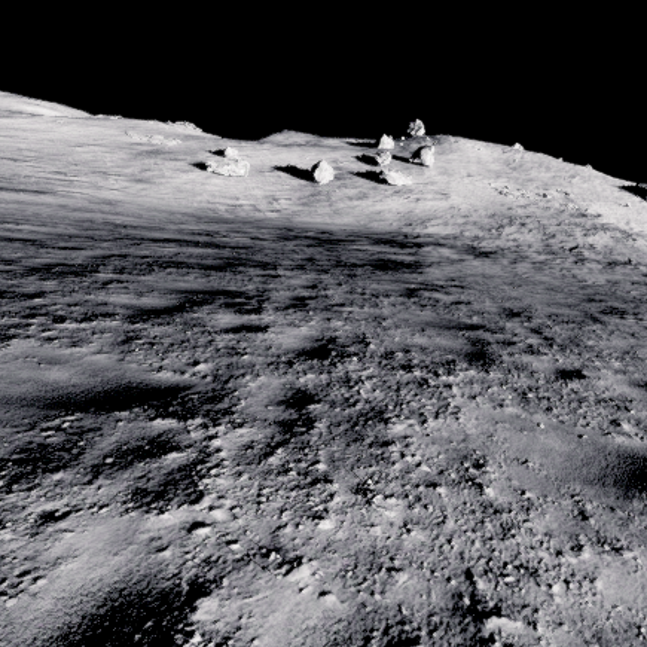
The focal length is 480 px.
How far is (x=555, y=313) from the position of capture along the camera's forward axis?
35.0ft

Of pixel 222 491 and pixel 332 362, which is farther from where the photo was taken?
pixel 332 362

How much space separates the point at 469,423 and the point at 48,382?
3.45 metres

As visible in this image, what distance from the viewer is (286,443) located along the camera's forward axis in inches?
134

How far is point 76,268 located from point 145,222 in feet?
34.0

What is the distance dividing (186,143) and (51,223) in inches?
1631

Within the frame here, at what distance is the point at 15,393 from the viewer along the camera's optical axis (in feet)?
11.2

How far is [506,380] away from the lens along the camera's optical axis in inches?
220

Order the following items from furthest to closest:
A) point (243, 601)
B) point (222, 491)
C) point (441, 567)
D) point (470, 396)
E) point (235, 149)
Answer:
point (235, 149), point (470, 396), point (222, 491), point (441, 567), point (243, 601)

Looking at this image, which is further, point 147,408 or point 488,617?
point 147,408

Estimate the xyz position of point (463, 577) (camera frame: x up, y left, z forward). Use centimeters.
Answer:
(-124, -69, 252)

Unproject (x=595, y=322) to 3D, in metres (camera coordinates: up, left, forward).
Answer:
(0.09, -5.74, 10.31)

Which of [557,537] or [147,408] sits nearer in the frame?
[557,537]

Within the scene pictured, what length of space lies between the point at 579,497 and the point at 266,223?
80.0ft

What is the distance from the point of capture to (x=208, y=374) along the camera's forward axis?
4337mm

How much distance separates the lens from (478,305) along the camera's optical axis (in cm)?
1013

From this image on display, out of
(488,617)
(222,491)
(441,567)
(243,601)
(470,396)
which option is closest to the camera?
(243,601)

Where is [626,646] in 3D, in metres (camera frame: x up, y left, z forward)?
(-1.42, -1.34, 2.32)

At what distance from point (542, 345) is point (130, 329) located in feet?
19.5

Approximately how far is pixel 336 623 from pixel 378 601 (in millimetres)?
243

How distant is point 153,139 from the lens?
4765 cm

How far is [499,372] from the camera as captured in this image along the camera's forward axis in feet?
19.1

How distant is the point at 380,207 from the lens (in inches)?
1552
